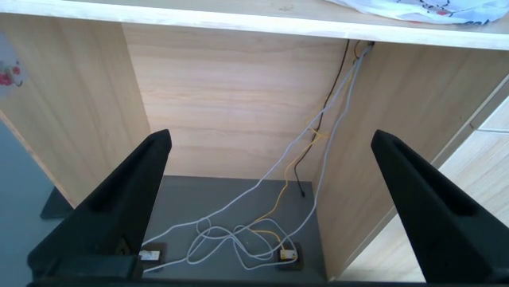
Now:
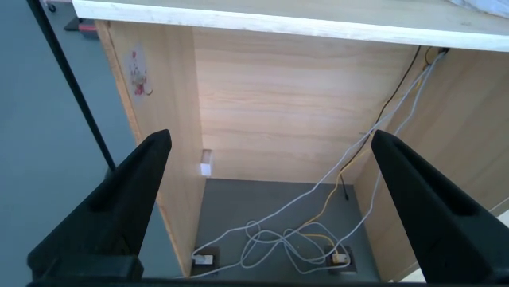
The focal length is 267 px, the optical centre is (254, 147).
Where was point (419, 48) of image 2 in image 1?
[348, 42]
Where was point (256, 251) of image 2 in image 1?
[204, 247]
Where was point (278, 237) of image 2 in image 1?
[228, 233]
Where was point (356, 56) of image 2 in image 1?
[288, 50]
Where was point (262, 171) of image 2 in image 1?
[219, 168]
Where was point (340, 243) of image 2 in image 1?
[289, 239]
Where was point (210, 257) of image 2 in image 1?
[157, 252]
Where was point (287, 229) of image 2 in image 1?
[238, 225]
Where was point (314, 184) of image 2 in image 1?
[272, 181]
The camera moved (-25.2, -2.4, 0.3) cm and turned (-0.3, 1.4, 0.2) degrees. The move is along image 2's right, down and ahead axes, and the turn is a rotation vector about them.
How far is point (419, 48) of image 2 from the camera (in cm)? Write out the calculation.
In image 1: (348, 42)
Lens distortion: small
Without the rotation = (348, 42) rotated by (0.3, -1.4, -0.2) degrees = (341, 41)
Shift in x = 341 - 419 = -78 px
Pixels from centre = 341 - 254 = 87 px
Depth = (focal length * move right - pixels from centre * move ahead) / shift = (267 * (-25.2) - 87 * 0.3) / (-78) = (-6728.4 - 26.1) / (-78) = -6754.5 / (-78) = 86.6 cm
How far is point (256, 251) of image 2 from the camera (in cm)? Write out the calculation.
In image 1: (204, 247)
Lens distortion: small
Without the rotation = (204, 247) rotated by (0.3, -1.4, -0.2) degrees = (198, 246)
Shift in x = 198 - 256 = -58 px
Pixels from centre = 198 - 254 = -56 px
Depth = (focal length * move right - pixels from centre * move ahead) / shift = (267 * (-25.2) - (-56) * 0.3) / (-58) = (-6728.4 - (-16.8)) / (-58) = -6711.6 / (-58) = 115.7 cm
